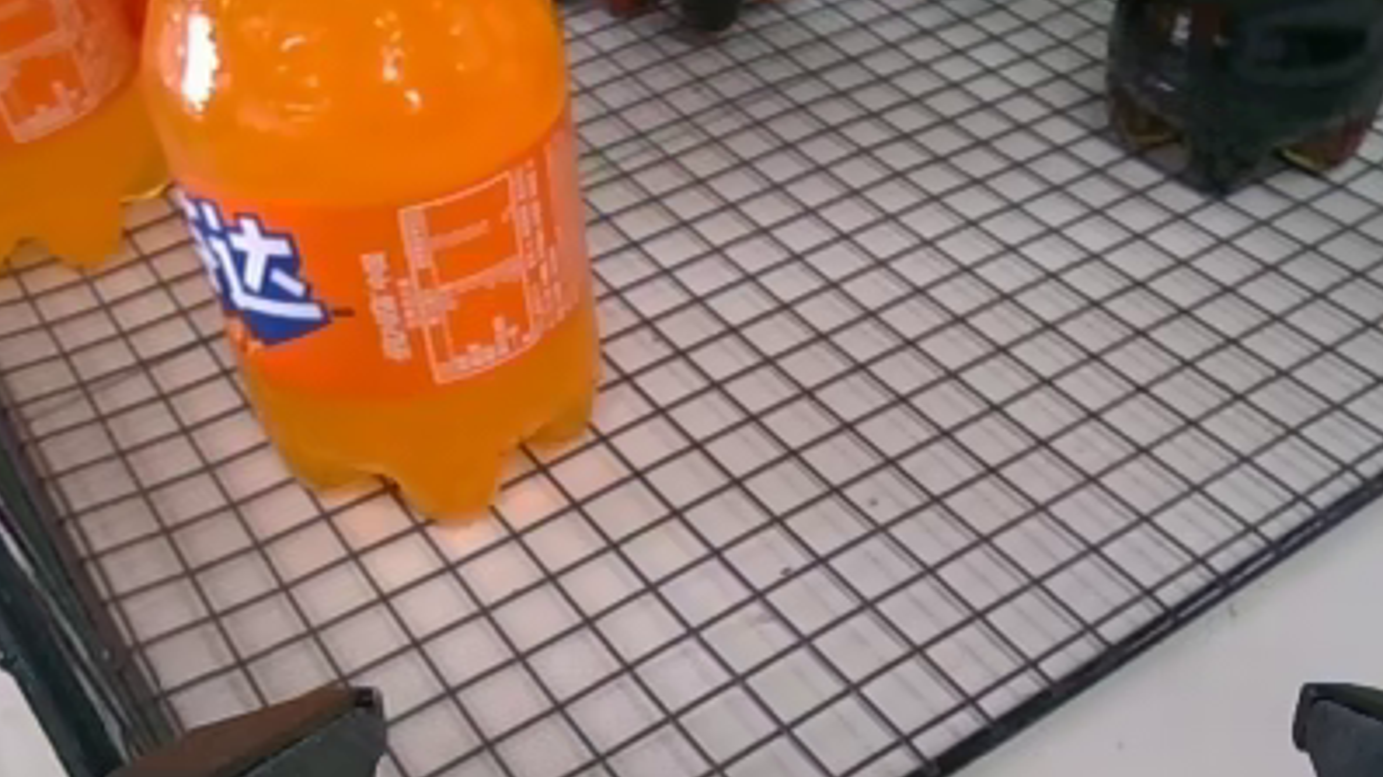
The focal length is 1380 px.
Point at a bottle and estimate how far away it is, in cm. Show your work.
Position in the image: (357, 92)
Opposite edges: (169, 153), (563, 78)
Size in the image = √((563 − 169)² + (153 − 78)²) = 401 px
Real size ≈ 5.7 cm
Distance from the camera = focal length × real size / size in the image = 1380 × 5.7 / 401 = 19.6 cm
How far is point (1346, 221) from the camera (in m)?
0.29
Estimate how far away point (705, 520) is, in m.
0.24
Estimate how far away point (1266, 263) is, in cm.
28.1
